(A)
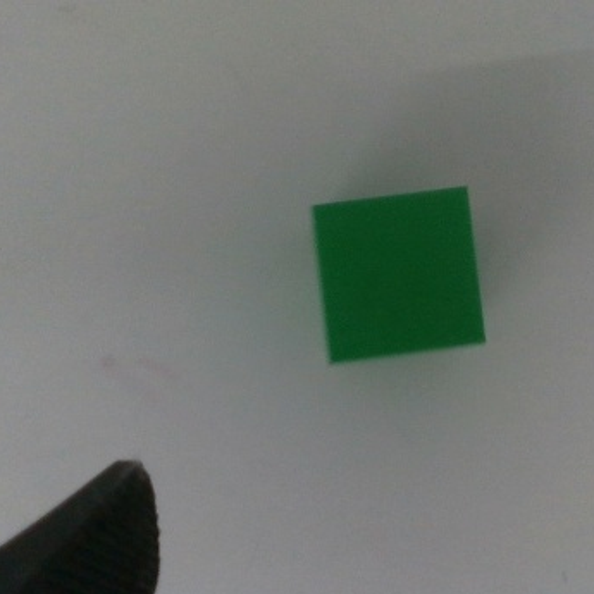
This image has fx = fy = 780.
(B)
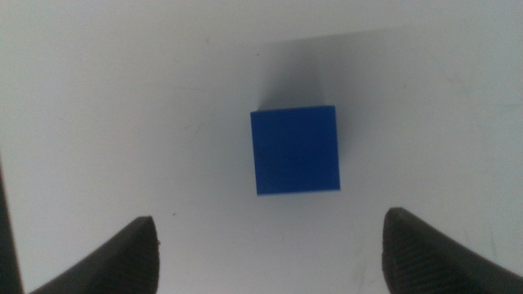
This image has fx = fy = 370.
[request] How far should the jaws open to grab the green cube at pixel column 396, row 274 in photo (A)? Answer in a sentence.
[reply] I'd estimate 0.05 m.
